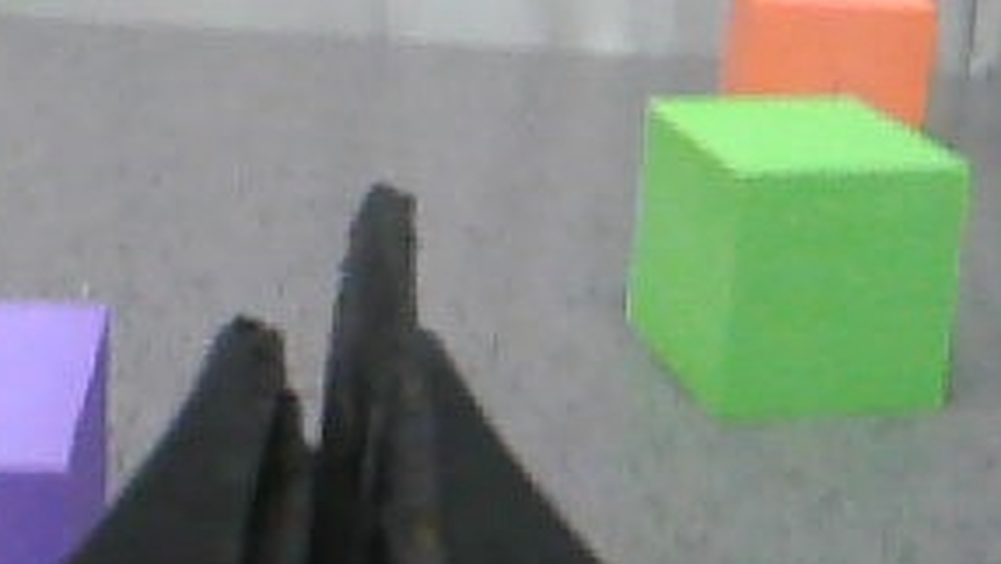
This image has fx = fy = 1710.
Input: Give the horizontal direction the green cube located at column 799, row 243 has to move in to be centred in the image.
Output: left
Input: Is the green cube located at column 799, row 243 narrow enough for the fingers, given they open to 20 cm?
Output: yes
